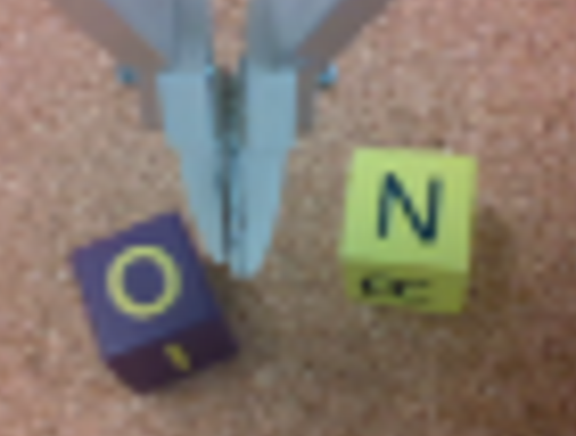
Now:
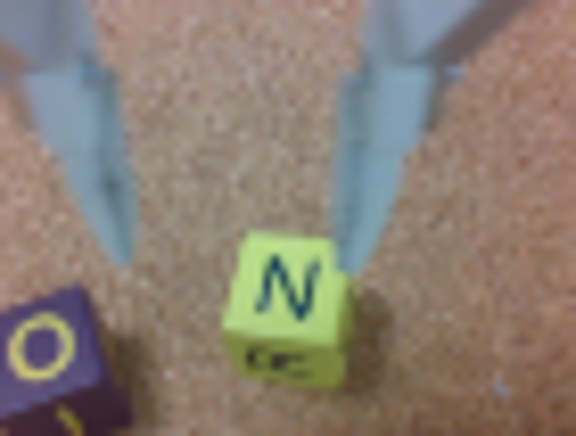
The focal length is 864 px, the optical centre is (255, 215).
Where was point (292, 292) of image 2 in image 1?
[415, 214]
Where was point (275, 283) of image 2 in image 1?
[396, 206]
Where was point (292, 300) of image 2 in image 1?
[415, 223]
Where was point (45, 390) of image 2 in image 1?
[152, 326]
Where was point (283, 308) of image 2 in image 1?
[407, 233]
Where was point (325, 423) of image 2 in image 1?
[447, 349]
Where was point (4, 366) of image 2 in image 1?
[103, 300]
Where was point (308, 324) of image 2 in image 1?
[435, 249]
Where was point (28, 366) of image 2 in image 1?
[131, 301]
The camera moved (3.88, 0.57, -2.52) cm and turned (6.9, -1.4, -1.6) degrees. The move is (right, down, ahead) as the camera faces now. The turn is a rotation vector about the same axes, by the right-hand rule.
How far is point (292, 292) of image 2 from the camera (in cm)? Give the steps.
Match in image 1: (415, 214)
Lens distortion: small
Corrected for the turn = (415, 214) rotated by (-6.9, 1.4, 1.6) degrees = (437, 324)
Parallax in x = 437 − 292 = 145 px
Pixels from centre = 437 − 255 = 182 px
Depth = (focal length × move right − pixels from centre × move ahead) ÷ parallax = (864 × 3.88 − 182 × (-2.52)) ÷ 145 = (3352.32 − (-458.64)) ÷ 145 = 3810.96 ÷ 145 = 26.3 cm
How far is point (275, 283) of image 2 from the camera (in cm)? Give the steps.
Match in image 1: (396, 206)
Lens distortion: small
Corrected for the turn = (396, 206) rotated by (-6.9, 1.4, 1.6) degrees = (417, 315)
Parallax in x = 417 − 275 = 142 px
Pixels from centre = 417 − 255 = 162 px
Depth = (focal length × move right − pixels from centre × move ahead) ÷ parallax = (864 × 3.88 − 162 × (-2.52)) ÷ 142 = (3352.32 − (-408.24)) ÷ 142 = 3760.56 ÷ 142 = 26.5 cm
